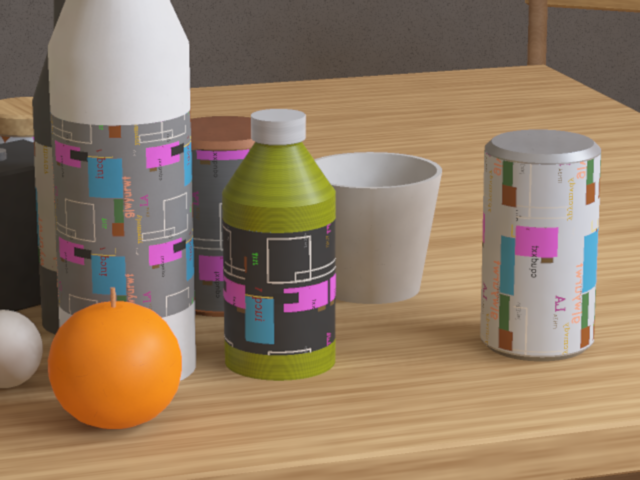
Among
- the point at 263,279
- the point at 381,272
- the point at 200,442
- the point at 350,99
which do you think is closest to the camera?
the point at 200,442

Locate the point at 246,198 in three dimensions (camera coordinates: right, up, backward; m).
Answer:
(-0.040, 0.023, -1.107)

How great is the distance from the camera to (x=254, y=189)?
110.6 centimetres

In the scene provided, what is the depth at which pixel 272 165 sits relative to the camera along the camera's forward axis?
1108 mm

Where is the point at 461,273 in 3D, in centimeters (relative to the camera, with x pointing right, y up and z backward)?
(9.2, -2.2, -131.6)

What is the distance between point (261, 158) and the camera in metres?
1.11

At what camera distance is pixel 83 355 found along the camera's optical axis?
103.1 centimetres

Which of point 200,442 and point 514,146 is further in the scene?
point 514,146

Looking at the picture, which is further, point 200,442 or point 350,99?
point 350,99

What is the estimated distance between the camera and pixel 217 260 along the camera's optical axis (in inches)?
48.02

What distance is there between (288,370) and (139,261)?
0.11 m

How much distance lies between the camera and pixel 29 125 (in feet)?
4.34

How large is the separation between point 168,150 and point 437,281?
274mm

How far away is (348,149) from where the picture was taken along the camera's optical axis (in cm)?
162.9

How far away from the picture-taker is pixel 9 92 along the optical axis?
422.1 centimetres

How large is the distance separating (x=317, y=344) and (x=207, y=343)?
0.09 meters

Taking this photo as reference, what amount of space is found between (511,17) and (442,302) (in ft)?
11.39
